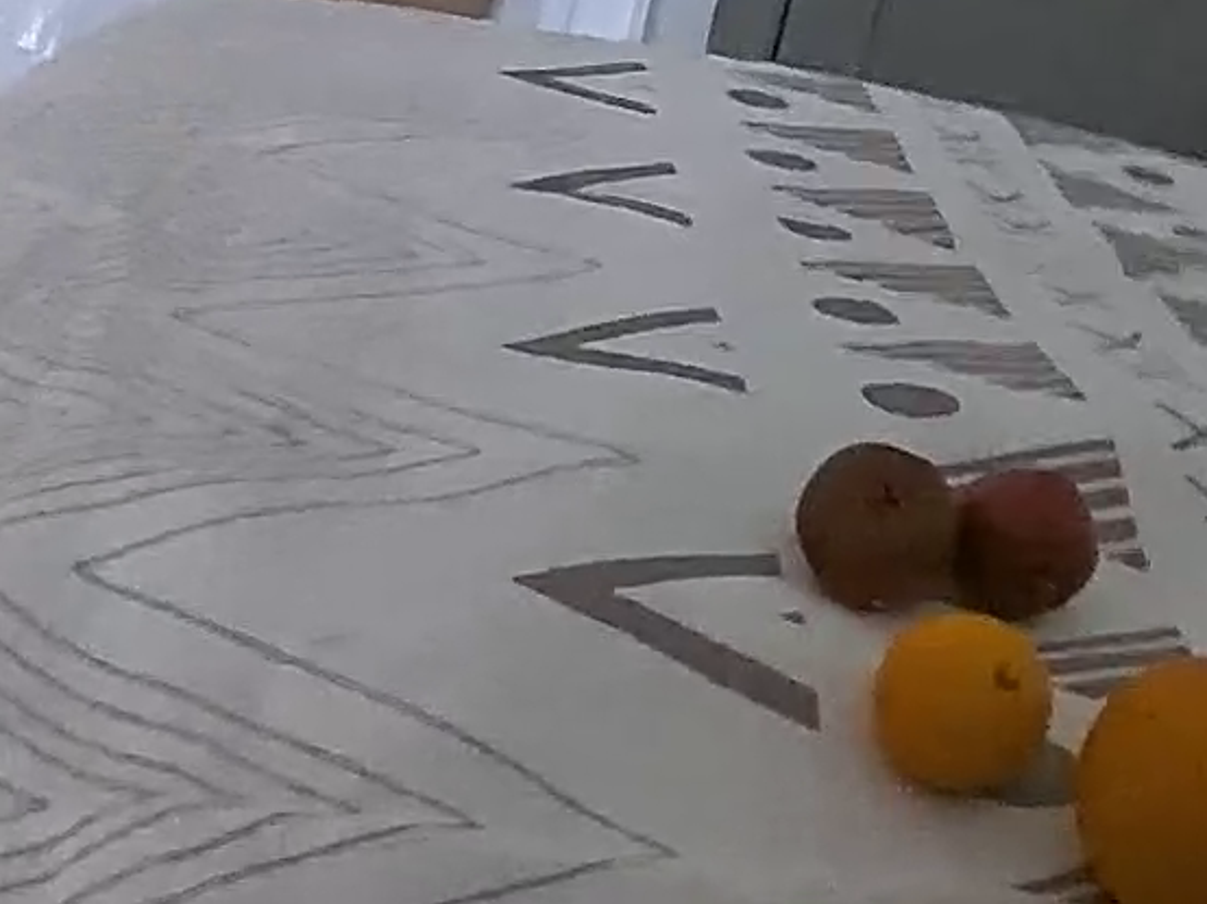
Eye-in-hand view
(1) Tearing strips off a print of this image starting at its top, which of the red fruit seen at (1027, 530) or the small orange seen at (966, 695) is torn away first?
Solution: the red fruit
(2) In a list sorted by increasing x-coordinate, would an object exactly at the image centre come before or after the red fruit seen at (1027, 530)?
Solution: before
